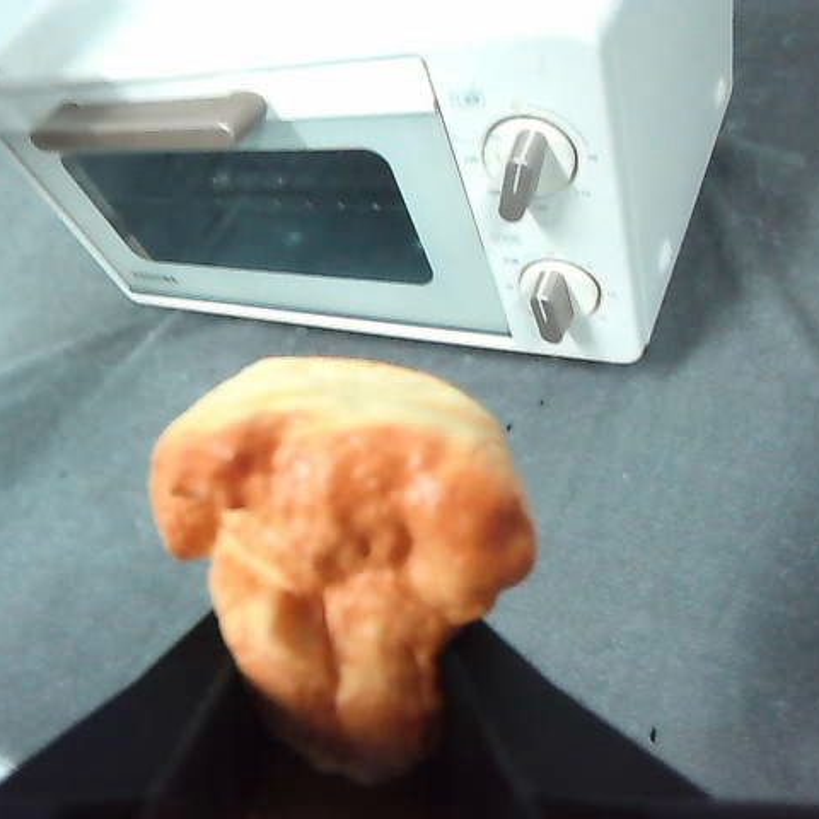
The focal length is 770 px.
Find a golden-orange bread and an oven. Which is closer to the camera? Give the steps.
Golden-orange bread: at (348, 531), depth ≈ 8.3 cm
Oven: at (459, 190), depth ≈ 32.9 cm
Depths: 8.3 < 32.9
Answer: golden-orange bread
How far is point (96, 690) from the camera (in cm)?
41.6
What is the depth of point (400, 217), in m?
0.36
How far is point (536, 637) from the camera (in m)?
0.34
